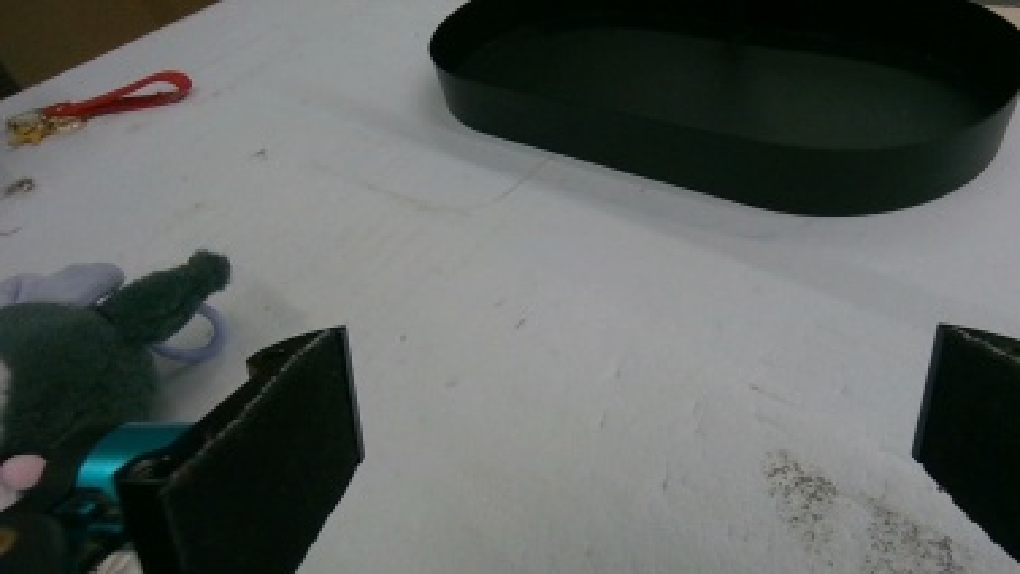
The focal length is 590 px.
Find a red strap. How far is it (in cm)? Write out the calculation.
Position in the image: (112, 101)
Opposite edges: (44, 114), (189, 82)
Span in pixels = sqrt((189 - 44)^2 + (114 - 82)^2) = 148 px
True span: about 10.8 cm
Distance = focal length * true span / span in pixels = 590 * 10.8 / 148 = 43.1 cm
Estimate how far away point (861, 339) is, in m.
0.187
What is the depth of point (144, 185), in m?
0.328
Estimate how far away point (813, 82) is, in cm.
29.4
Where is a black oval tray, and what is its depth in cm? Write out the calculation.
Position in the image: (823, 106)
Opposite edges: (450, 106), (1013, 106)
Span in pixels = 1013 - 450 = 563 px
True span: about 25.0 cm
Distance = focal length * true span / span in pixels = 590 * 25.0 / 563 = 26.2 cm
